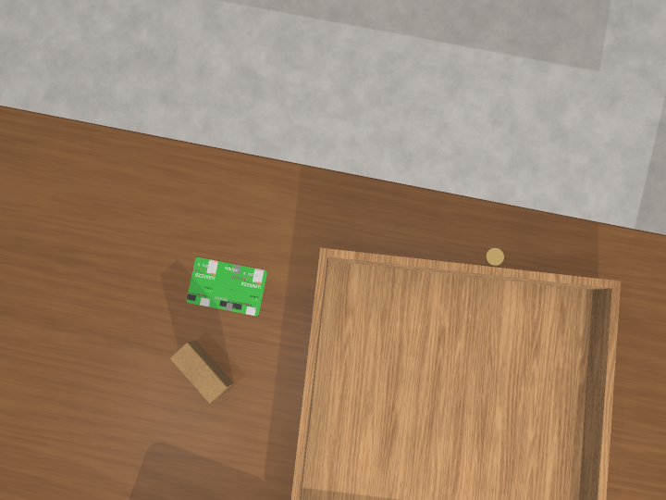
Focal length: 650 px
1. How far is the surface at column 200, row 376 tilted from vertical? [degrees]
About 90 deg.
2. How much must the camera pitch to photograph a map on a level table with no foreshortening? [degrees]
About 6 deg.
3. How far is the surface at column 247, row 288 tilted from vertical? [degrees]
About 90 deg.
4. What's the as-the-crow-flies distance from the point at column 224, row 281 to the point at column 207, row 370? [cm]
About 11 centimetres.
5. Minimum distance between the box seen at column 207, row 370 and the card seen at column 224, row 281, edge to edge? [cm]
About 4 centimetres.
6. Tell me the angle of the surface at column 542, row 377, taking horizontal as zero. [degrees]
About 0 deg.
